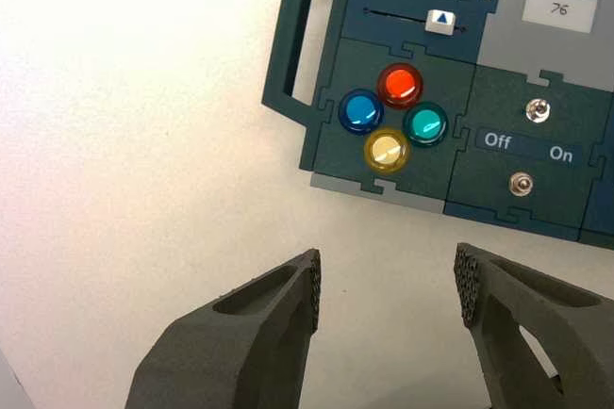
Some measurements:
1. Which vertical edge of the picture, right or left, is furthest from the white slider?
left
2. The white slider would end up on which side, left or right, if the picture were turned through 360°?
right
